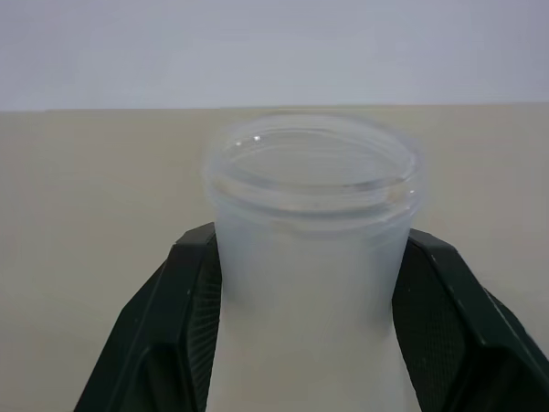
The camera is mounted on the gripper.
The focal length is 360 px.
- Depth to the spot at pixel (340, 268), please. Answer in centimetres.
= 7.1
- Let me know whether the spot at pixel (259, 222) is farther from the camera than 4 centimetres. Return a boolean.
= true
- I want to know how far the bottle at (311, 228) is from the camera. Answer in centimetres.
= 6.4
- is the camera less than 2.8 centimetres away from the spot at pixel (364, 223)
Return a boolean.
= false
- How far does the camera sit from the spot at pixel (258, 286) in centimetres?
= 7.7
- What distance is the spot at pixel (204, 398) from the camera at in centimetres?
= 6.8
